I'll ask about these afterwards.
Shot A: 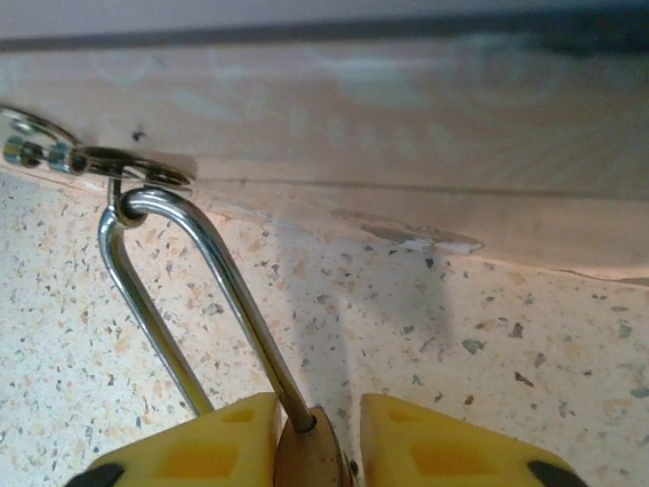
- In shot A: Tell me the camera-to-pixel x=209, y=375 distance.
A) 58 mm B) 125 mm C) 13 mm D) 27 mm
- B
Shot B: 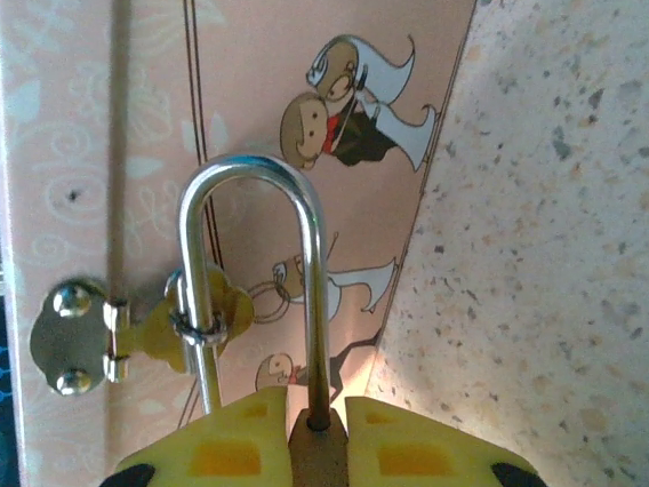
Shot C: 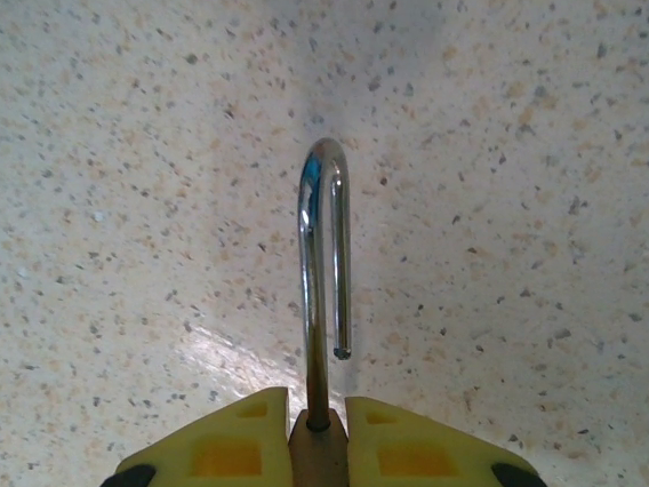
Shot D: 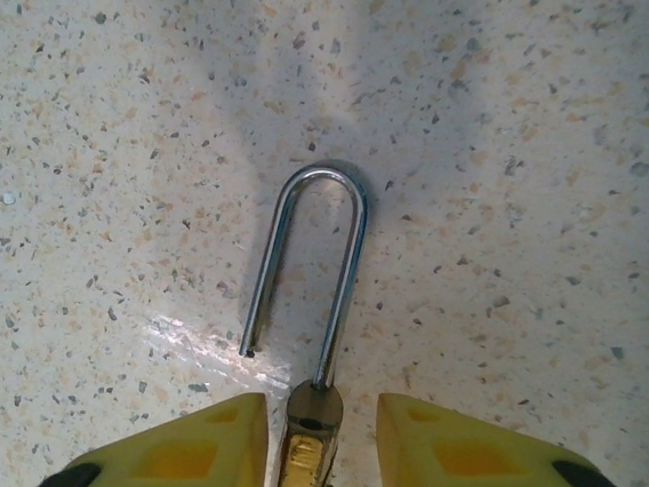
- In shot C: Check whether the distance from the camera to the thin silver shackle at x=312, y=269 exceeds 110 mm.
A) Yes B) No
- B
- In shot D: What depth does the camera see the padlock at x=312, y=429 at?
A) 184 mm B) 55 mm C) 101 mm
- C
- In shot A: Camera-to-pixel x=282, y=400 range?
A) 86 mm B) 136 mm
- A
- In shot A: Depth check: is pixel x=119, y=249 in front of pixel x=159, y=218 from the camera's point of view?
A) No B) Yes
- B
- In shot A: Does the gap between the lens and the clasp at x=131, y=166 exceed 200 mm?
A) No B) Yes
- A
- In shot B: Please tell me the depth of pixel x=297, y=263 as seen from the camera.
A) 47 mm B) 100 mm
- B
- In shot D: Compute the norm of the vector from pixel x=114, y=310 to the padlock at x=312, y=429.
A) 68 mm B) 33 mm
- A
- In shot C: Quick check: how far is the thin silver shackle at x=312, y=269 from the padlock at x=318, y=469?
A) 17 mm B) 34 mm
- B
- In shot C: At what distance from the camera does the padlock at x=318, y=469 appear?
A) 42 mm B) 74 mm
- B
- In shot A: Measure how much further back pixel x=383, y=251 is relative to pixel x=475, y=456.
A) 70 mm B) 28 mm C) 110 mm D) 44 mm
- D
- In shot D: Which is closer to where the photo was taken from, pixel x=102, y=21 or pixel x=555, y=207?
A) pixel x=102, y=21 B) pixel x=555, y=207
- B
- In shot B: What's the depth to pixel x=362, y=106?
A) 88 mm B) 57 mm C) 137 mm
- A
